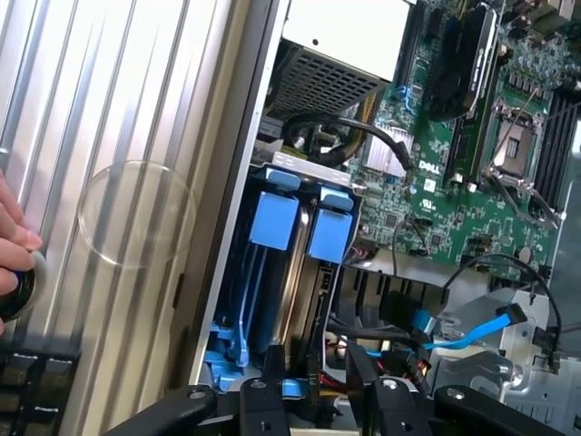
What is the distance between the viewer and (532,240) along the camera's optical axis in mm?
420

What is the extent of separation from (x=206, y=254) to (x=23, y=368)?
20.5 centimetres

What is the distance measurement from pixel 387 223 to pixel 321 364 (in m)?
0.199

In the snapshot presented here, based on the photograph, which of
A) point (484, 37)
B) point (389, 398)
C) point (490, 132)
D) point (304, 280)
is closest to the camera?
point (389, 398)

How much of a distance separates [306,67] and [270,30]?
0.034m

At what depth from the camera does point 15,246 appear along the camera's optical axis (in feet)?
0.813

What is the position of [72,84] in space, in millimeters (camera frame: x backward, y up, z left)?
(-295, 115, 182)

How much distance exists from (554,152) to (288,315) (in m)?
0.409

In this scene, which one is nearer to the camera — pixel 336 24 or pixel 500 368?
pixel 336 24

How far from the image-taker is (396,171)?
352 millimetres

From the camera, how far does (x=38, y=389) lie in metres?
0.271

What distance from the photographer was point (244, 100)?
17.3 cm

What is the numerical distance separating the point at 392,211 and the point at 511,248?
6.57 inches

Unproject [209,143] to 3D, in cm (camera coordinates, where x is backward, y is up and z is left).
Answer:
(-33.0, 7.3, 7.5)

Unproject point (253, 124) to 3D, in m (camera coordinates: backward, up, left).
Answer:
(-0.163, 0.044, 0.016)

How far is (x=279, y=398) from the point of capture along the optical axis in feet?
0.307

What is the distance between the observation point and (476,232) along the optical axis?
39.5 centimetres

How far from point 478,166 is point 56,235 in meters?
0.414

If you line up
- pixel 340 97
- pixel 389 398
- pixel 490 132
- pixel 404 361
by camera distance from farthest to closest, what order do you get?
pixel 490 132 > pixel 340 97 > pixel 404 361 > pixel 389 398

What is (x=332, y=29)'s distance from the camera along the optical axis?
17.6 centimetres

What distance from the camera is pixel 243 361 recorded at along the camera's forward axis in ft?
0.640

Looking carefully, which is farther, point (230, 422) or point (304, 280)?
point (304, 280)

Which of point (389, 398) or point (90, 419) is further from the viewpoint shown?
point (90, 419)
